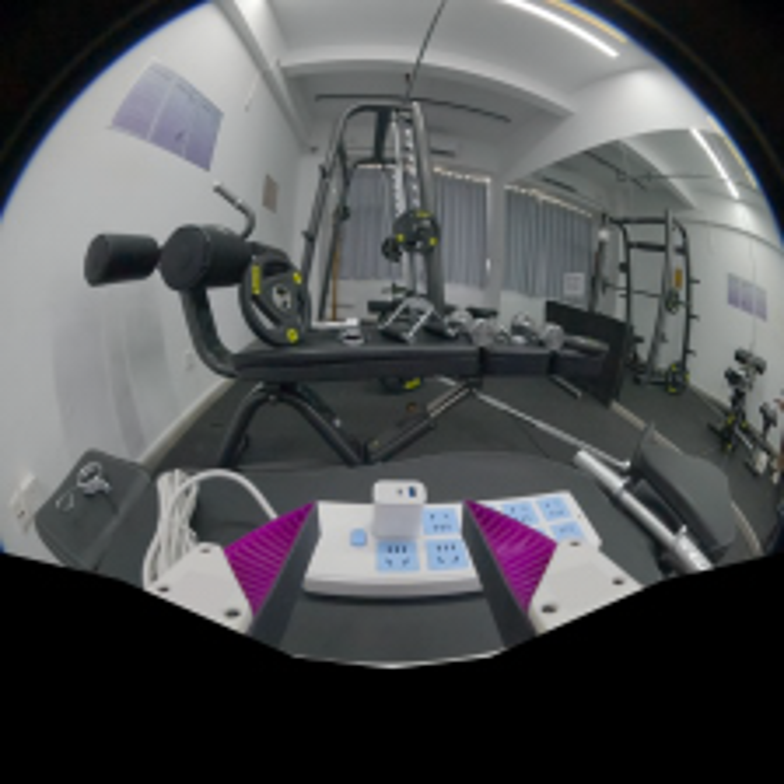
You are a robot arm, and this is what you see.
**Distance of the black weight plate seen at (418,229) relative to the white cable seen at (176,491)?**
195.9 cm

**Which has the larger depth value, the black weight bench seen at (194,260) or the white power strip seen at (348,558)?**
The black weight bench

